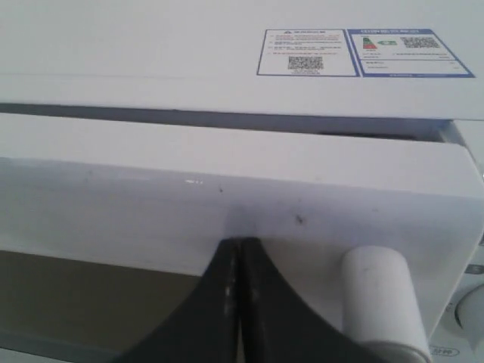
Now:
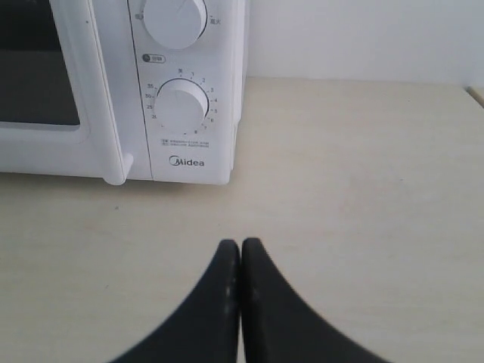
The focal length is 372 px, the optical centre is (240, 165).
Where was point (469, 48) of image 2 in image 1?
out of view
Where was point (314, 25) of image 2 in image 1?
out of view
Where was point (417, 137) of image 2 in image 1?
out of view
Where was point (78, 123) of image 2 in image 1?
out of view
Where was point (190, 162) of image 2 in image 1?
out of view
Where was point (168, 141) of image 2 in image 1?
out of view
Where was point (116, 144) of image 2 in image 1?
out of view
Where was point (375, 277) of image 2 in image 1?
out of view
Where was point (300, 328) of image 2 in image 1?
on the gripper
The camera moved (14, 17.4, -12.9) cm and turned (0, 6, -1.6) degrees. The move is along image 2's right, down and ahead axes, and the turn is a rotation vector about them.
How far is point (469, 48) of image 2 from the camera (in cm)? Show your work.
In image 1: out of view, so can't triangulate
Estimated depth ~ 62.8 cm
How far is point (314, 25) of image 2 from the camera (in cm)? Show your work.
In image 1: out of view, so can't triangulate
Estimated depth ~ 62.3 cm
